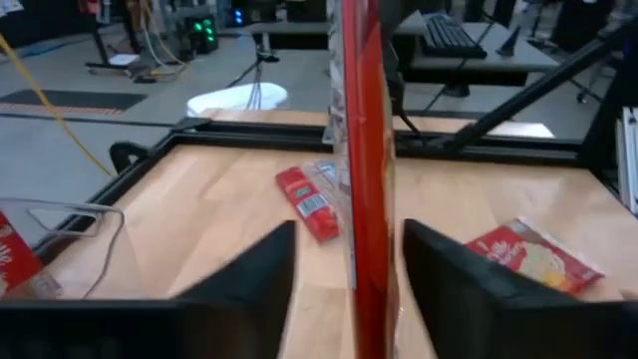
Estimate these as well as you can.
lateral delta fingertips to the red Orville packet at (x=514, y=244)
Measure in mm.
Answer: right 210 mm
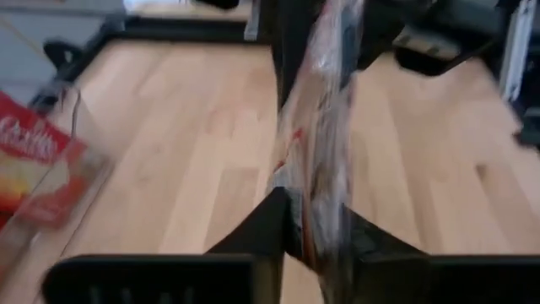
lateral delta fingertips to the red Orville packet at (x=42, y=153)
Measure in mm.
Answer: left 270 mm
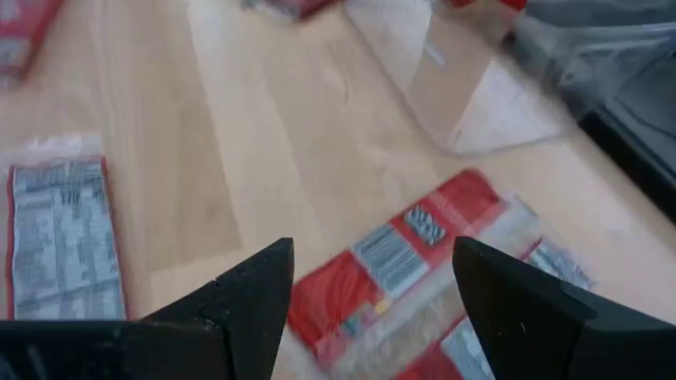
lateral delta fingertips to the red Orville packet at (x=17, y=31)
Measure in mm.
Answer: left 236 mm
